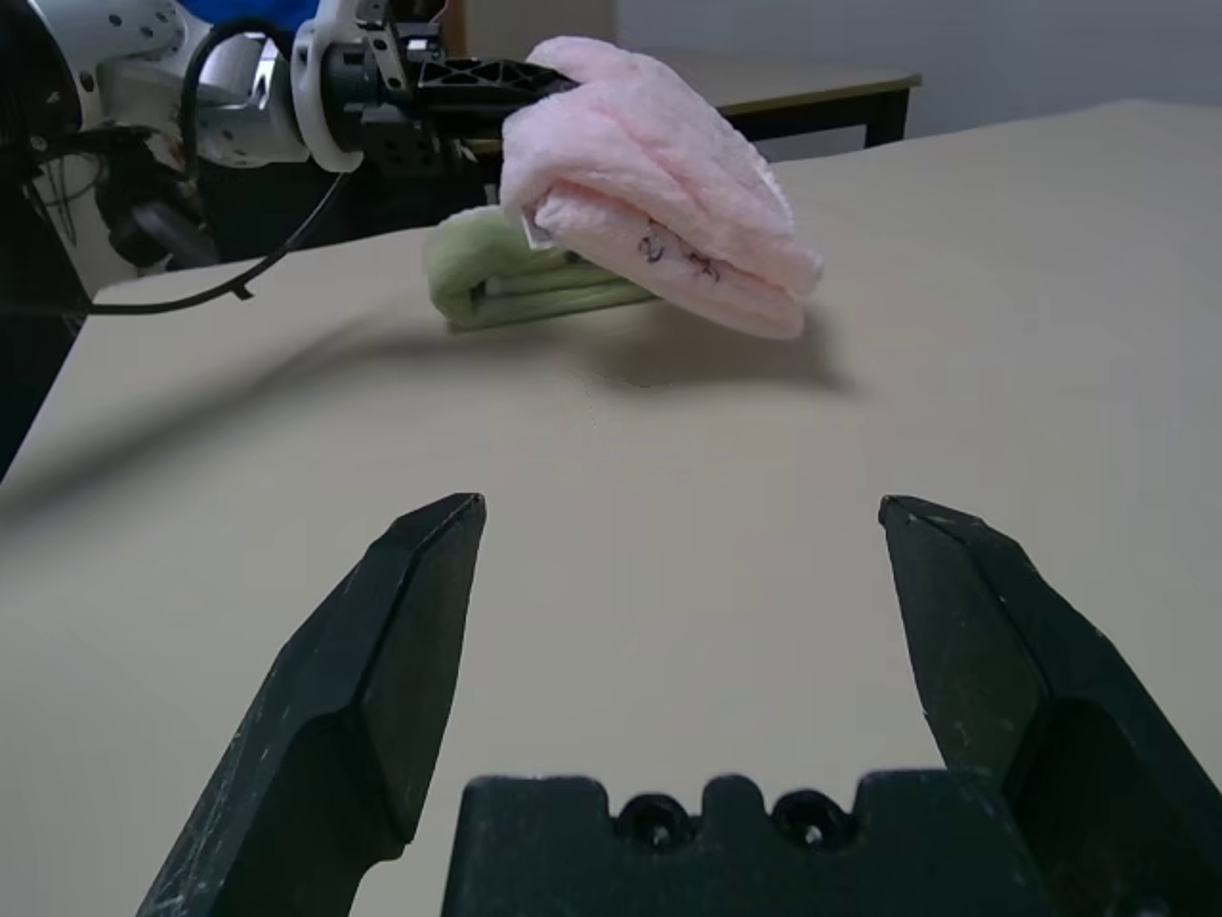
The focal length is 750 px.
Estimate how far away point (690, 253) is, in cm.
33.8
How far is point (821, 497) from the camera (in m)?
0.30
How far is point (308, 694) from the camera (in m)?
0.08
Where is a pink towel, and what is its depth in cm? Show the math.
Pixel: (625, 167)
Edge pixels: (524, 110), (820, 261)
Span in pixels = √((820 − 524)² + (261 − 110)²) = 332 px
Actual span ≈ 14.8 cm
Depth = focal length × actual span / span in pixels = 750 × 14.8 / 332 = 33.4 cm
